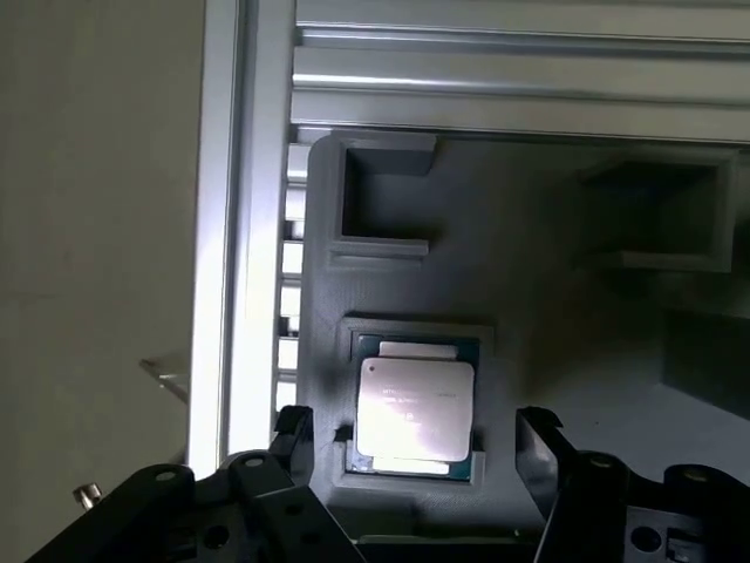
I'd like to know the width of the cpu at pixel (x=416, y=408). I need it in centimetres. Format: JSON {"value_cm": 4}
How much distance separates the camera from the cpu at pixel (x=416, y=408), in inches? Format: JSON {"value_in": 7}
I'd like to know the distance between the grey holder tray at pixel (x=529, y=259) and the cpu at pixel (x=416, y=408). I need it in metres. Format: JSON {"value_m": 0.07}
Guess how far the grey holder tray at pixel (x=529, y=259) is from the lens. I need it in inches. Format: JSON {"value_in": 7}
